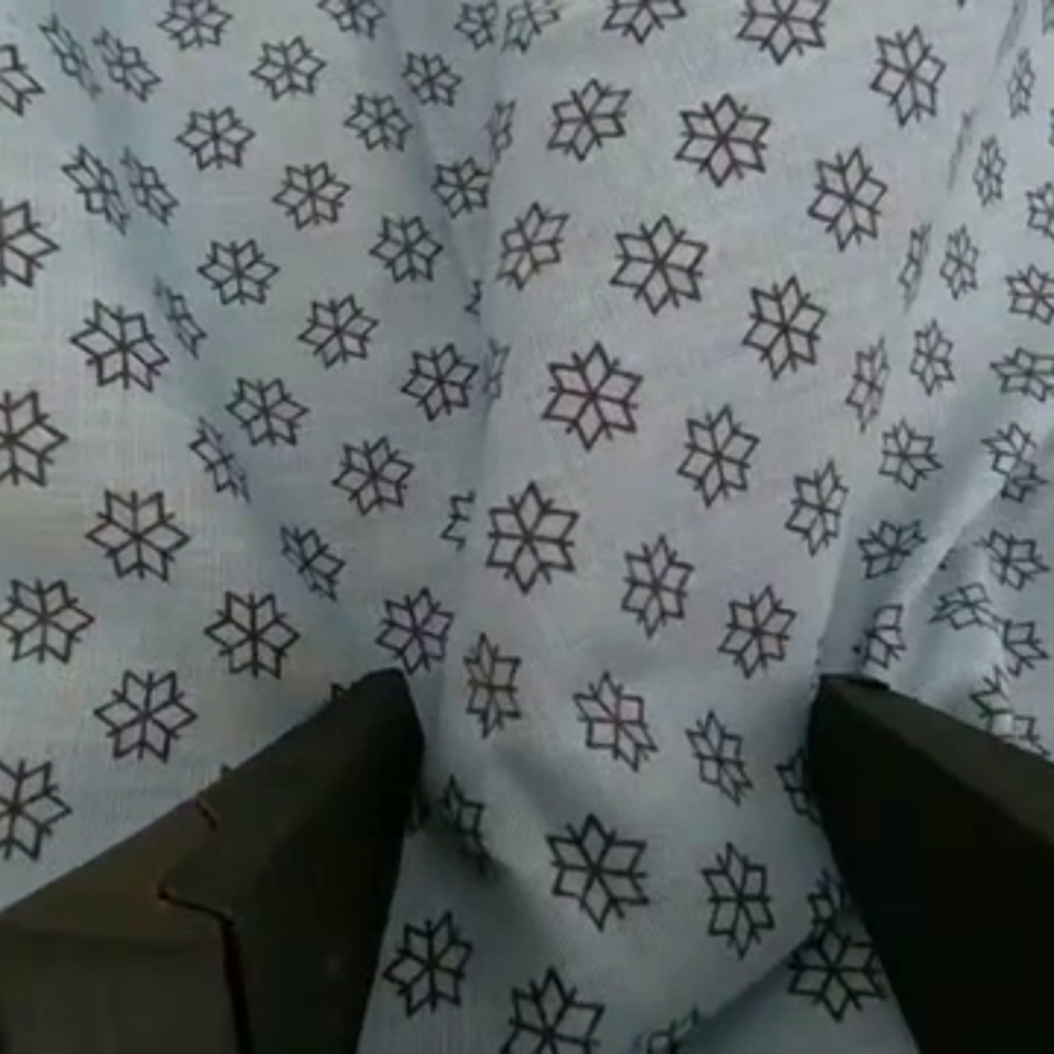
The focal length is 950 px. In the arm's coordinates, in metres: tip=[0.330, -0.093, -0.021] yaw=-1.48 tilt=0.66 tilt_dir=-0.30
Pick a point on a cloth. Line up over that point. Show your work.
Cloth: at (680, 440)
Where the gripper would land: (599, 702)
Offset right in the image: about 0.003 m
Offset up in the image: about 0.026 m
Image right, in the arm's axes = (cos(yaw), sin(yaw)) = (cos(-1.48), sin(-1.48)) = (0.091, -0.996)
Image up, in the arm's axes = (-sin(yaw), cos(yaw)) = (0.996, 0.091)
Move = offset right * image right + offset up * image up = 0.003 * (0.091, -0.996) + 0.026 * (0.996, 0.091) = (0.026, -0.001) m
New position = tip + move = (0.330, -0.093) + (0.026, -0.001) = (0.356, -0.094) m
Distance to move = sqrt(0.026^2 + (-0.001)^2) = 0.026 m
Lined up to begin with (within 0.02 m)? 0.026 >= 0.02, so no
